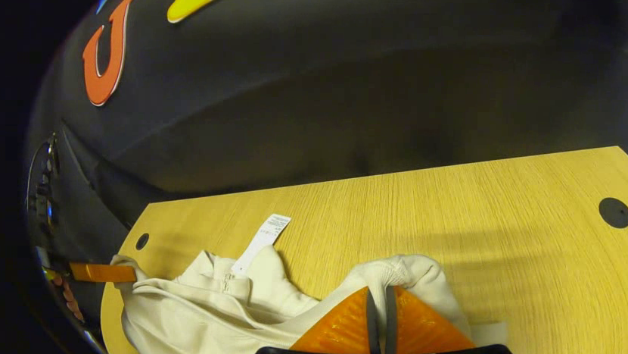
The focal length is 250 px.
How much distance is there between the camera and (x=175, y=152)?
0.427 meters

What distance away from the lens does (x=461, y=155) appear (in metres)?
0.295

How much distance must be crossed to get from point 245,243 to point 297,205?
10.3 centimetres

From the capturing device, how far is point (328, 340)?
0.263ft

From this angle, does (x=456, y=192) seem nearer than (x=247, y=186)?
Yes

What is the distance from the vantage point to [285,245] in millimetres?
300

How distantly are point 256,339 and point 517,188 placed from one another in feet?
1.147

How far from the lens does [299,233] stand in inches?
12.20

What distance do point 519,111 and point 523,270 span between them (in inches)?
9.11

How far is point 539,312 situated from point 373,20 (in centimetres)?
36.5

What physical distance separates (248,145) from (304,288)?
9.74 inches

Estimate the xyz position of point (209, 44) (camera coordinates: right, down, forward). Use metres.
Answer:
(-0.161, -0.201, 0.266)

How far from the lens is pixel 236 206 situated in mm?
424

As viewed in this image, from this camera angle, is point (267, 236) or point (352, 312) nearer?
point (352, 312)

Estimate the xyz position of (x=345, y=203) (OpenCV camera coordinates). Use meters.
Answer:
(0.042, 0.040, 0.323)

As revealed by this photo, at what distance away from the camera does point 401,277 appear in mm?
128

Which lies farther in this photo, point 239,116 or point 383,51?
point 239,116

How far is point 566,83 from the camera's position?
6.48 inches

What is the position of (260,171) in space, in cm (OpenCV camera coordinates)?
(-9.1, -1.0, 40.5)

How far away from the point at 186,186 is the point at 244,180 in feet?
0.583

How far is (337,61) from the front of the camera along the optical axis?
0.250 m

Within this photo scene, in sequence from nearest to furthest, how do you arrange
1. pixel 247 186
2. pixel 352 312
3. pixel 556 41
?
pixel 352 312 < pixel 556 41 < pixel 247 186

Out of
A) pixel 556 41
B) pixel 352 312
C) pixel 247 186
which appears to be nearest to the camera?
pixel 352 312
